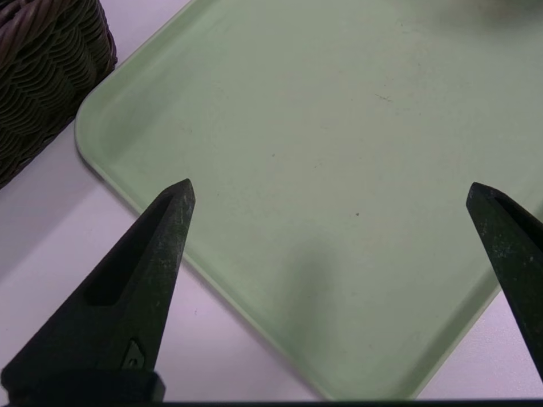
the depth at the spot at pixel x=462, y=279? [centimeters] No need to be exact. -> 20 centimeters
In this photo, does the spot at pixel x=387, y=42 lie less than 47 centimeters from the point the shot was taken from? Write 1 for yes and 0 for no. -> 1
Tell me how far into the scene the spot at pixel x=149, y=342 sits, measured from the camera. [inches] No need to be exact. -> 3 inches
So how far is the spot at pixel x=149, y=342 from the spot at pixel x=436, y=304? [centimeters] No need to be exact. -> 17 centimeters
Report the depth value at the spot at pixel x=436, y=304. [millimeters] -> 202 millimeters
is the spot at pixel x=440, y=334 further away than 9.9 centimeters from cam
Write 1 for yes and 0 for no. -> 1
